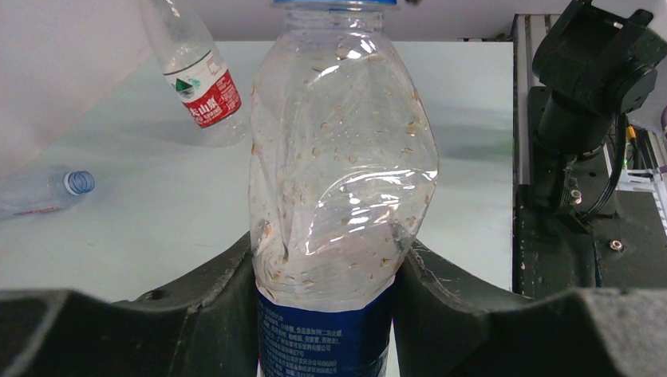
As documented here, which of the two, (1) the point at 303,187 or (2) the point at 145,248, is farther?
(2) the point at 145,248

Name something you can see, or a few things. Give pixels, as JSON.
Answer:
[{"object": "crumpled clear bottle", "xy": [339, 171]}]

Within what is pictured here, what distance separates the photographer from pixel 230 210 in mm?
412

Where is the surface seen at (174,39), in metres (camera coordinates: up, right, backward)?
(0.163, -0.174, -0.373)

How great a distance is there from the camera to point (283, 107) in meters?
0.086

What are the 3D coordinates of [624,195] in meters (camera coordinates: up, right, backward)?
(-0.007, 0.285, -0.329)

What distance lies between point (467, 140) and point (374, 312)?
36.9cm

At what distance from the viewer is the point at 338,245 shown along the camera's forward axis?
0.086 metres

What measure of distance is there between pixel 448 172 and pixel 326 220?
1.100ft

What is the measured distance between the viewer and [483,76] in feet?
1.622

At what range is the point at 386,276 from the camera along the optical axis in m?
0.087

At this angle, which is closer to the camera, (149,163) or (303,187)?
(303,187)

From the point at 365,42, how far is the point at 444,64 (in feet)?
1.637

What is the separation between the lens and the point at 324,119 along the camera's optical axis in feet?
0.280

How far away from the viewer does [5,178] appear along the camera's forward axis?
1.461 feet

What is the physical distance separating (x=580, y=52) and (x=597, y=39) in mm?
14

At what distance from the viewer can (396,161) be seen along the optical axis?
0.092 metres

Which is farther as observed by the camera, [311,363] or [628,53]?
[628,53]
